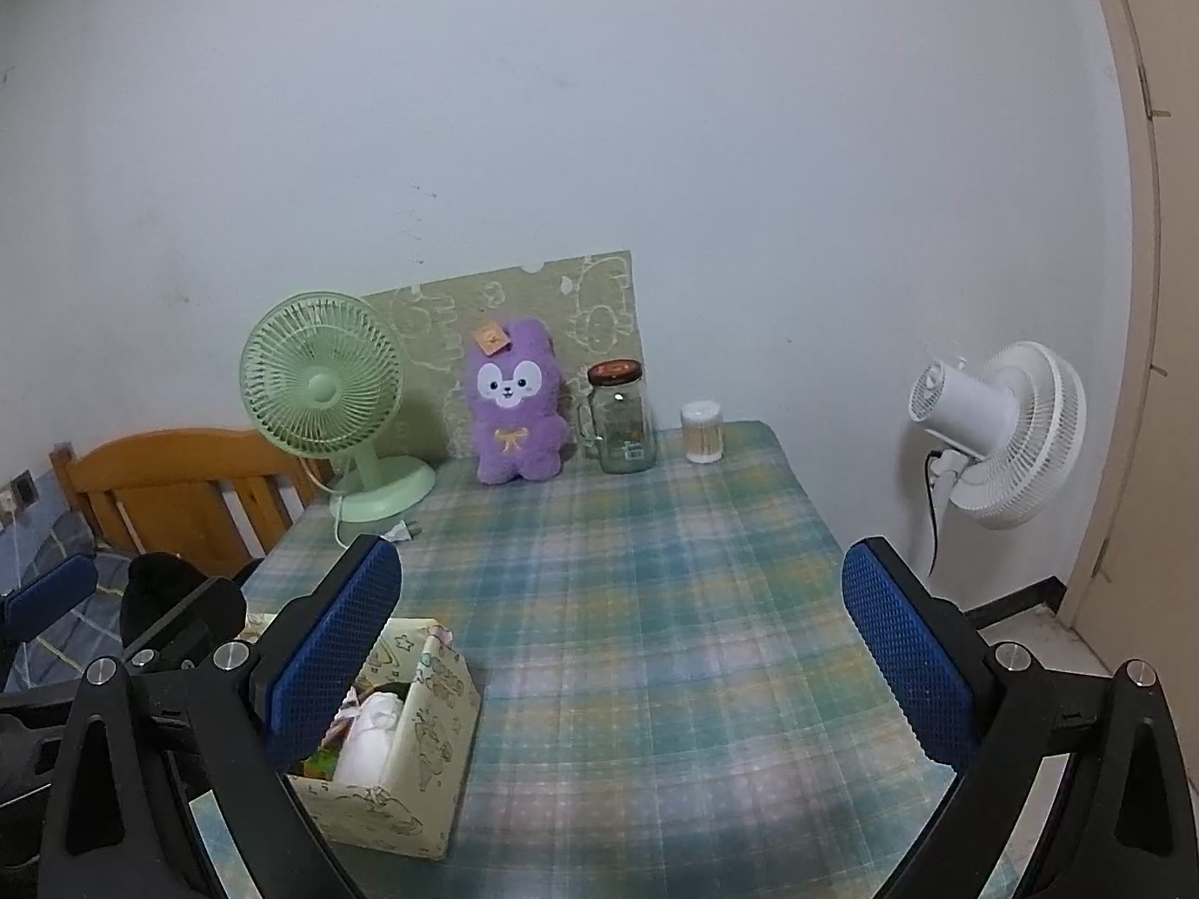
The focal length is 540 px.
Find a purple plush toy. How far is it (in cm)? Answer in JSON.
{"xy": [510, 388], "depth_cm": 73.5}
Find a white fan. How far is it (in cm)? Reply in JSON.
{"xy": [1008, 422], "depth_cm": 63.4}
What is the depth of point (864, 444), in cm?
87.3
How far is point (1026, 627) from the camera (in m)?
1.028
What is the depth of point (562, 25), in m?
0.643
